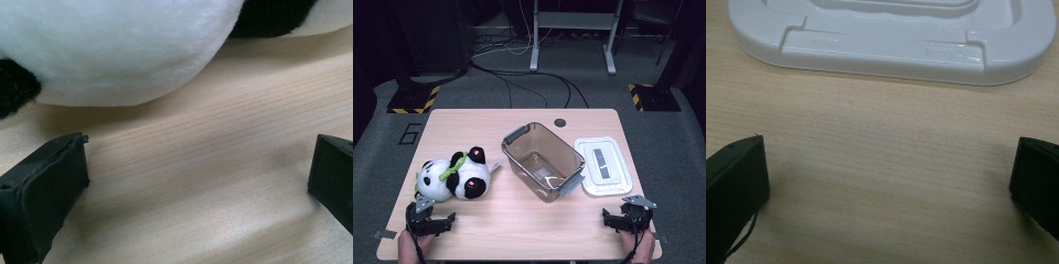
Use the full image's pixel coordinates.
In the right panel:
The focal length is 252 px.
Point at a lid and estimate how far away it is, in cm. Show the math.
Location: (893, 41)
Edge pixels: (737, 37), (1053, 37)
Size in the image = 1053 - 737 = 316 px
True size ~ 15.3 cm
Depth = focal length * true size / size in the image = 252 * 15.3 / 316 = 12.2 cm
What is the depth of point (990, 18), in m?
0.133
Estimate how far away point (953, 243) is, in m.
0.091
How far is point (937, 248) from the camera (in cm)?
9.0
